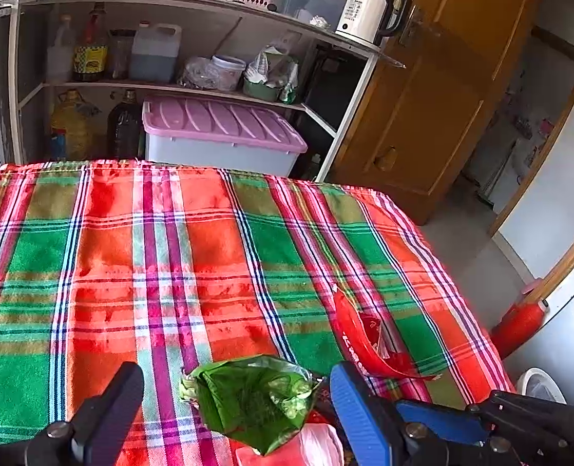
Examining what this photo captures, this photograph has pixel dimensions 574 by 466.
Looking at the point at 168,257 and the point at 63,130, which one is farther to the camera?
the point at 63,130

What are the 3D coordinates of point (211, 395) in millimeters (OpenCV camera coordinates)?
(-28, 62, 108)

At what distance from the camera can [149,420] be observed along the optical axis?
124 mm

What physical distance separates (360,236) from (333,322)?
13.0cm

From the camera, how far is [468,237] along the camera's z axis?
2.030 m

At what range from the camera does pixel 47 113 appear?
852 millimetres

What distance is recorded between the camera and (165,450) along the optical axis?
11.6cm

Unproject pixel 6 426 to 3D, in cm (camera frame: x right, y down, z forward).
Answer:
(-13.3, 8.9, 8.5)

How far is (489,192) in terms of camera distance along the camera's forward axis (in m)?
3.140

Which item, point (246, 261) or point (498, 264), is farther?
point (498, 264)

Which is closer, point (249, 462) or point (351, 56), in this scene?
point (249, 462)

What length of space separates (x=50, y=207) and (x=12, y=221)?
35mm

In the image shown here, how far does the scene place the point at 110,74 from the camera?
86.2cm

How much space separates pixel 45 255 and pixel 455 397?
1.099 feet

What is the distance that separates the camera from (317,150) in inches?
46.14

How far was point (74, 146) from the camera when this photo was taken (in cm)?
92.6

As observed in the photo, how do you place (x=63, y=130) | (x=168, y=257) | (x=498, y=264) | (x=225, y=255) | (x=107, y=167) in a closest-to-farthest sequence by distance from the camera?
(x=168, y=257) < (x=225, y=255) < (x=107, y=167) < (x=63, y=130) < (x=498, y=264)

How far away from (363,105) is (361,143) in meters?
0.162

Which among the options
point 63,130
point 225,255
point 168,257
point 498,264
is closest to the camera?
point 168,257

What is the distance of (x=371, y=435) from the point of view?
0.073 meters

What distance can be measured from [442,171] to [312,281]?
1.504 m

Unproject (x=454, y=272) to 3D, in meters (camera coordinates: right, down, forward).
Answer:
(0.902, 0.175, 1.519)

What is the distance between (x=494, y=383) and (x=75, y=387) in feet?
1.133
